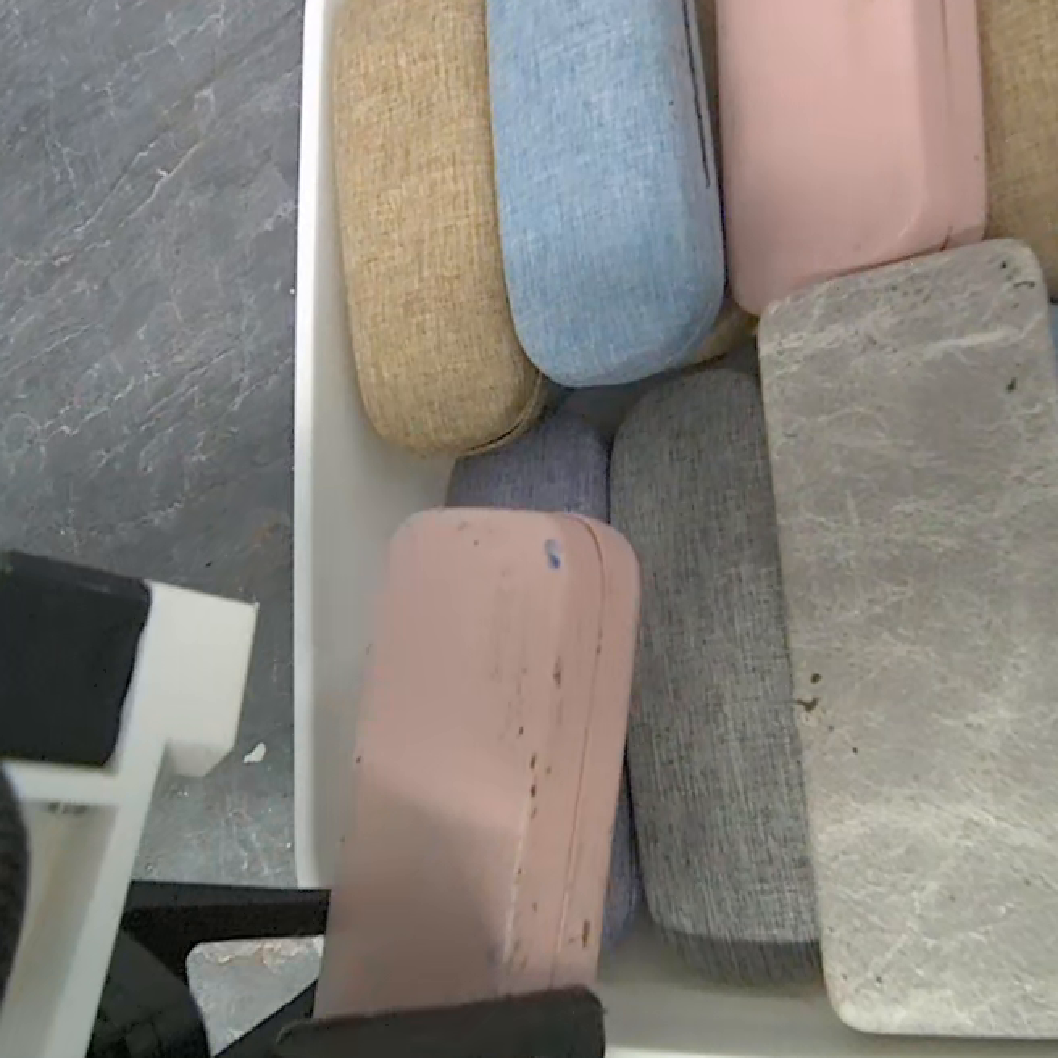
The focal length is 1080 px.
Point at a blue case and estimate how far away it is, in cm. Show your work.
Pixel: (610, 194)
Edges: (492, 108), (701, 85)
Span in pixels = √((701 - 492)² + (108 - 85)²) = 210 px
True span ≈ 6.1 cm
Depth = focal length · true span / span in pixels = 1080 · 6.1 / 210 = 31.4 cm
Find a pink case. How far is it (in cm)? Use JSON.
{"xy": [847, 33], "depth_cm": 27.2}
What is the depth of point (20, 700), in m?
0.174
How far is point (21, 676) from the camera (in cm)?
17.4
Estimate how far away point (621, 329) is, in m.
0.290
